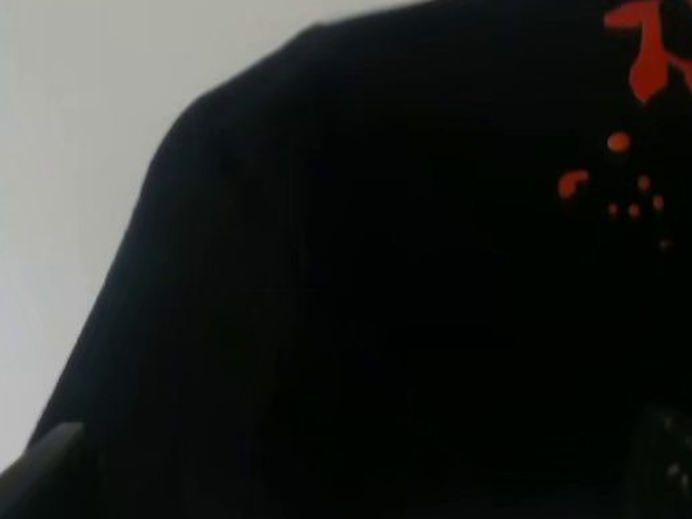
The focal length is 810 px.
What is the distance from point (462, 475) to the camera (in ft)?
0.774

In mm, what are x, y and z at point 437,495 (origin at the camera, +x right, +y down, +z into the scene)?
(26, 67, 236)

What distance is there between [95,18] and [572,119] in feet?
0.453

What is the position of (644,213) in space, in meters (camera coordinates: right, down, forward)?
(0.082, -0.013, 0.228)

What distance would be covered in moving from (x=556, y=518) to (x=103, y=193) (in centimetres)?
15.9

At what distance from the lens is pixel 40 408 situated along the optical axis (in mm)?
232

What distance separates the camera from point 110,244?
9.18 inches

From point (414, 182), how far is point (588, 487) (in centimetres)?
10.0

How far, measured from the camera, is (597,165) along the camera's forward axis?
8.94 inches

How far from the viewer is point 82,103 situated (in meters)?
0.232

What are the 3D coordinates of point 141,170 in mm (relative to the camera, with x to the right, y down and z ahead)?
(-59, -26, 234)

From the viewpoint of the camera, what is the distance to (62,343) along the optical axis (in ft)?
0.762

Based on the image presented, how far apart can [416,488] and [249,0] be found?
14.9 cm

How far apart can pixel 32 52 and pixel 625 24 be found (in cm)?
16.7

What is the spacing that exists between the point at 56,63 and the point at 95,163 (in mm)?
31

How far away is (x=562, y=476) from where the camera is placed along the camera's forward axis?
23.7 cm

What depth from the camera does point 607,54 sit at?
0.226m

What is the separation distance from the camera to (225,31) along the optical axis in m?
0.235
